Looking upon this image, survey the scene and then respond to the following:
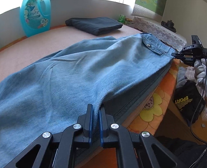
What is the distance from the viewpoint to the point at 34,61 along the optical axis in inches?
8.82

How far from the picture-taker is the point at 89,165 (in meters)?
0.098

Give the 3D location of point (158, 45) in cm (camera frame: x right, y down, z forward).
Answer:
(22.9, -15.5, 35.0)

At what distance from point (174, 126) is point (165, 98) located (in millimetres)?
485

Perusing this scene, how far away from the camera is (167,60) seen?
0.931 feet

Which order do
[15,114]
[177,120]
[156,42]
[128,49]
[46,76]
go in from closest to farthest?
1. [15,114]
2. [46,76]
3. [128,49]
4. [156,42]
5. [177,120]

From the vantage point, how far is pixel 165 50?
1.104 feet

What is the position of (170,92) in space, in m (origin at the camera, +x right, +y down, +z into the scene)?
(0.173, 0.022, 0.219)

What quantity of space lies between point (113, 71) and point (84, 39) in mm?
254

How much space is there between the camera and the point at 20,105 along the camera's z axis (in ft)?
0.377

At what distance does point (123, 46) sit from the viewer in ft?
0.823

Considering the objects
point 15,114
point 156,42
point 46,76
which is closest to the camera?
point 15,114

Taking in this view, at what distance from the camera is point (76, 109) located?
129 mm

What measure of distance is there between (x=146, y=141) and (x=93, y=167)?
8.7cm

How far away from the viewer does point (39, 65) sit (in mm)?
176

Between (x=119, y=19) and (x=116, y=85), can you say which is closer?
(x=116, y=85)

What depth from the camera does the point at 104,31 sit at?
40.7 cm

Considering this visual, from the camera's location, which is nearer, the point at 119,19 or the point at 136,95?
the point at 136,95

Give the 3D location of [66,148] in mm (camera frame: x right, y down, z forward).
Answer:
(-23, 42, 52)

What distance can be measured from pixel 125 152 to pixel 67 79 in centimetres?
14.8

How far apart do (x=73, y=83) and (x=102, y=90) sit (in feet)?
0.186

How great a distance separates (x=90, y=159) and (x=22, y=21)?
1.827ft
